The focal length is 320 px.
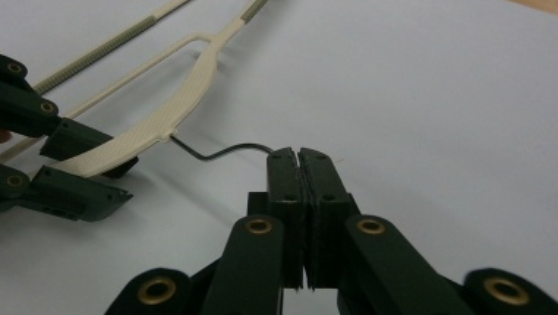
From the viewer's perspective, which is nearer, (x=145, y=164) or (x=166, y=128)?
(x=166, y=128)

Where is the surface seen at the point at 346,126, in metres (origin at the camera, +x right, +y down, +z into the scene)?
(0.042, -0.019, 0.199)

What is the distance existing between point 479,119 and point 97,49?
264 mm

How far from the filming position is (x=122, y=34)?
0.233 m

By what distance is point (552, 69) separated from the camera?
0.745 feet

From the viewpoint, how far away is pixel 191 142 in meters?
0.189

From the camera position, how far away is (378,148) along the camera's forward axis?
191 millimetres

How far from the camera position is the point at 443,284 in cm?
5.3

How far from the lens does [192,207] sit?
16.9 centimetres

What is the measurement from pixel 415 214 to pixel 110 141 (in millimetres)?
160

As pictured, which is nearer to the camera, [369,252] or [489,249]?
[369,252]

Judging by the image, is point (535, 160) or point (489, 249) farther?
point (535, 160)

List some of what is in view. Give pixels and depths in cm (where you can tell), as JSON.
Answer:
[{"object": "metal hook", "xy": [223, 151], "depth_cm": 18.6}, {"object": "hanger", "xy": [172, 112]}]

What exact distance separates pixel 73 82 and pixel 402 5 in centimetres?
25.8

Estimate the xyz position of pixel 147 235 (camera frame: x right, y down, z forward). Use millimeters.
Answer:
(-68, 40, 161)

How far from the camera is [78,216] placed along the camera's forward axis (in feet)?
0.478

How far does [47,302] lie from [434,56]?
0.903 ft

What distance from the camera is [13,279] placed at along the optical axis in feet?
0.486
